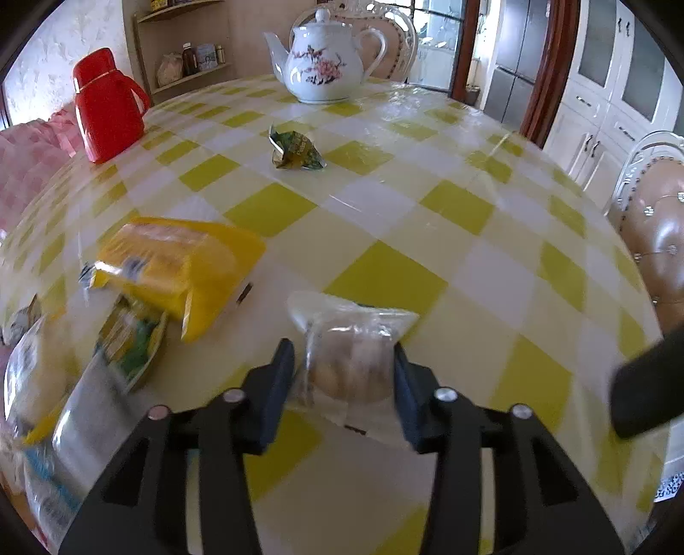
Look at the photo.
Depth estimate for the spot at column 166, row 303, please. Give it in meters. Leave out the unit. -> 0.112
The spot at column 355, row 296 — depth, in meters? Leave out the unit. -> 0.148
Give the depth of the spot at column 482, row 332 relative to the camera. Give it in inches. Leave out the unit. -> 5.3
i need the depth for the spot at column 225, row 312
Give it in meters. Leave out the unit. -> 0.140
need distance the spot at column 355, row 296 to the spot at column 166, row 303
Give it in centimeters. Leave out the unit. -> 10.3
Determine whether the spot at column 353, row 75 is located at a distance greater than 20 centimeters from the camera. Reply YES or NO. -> YES
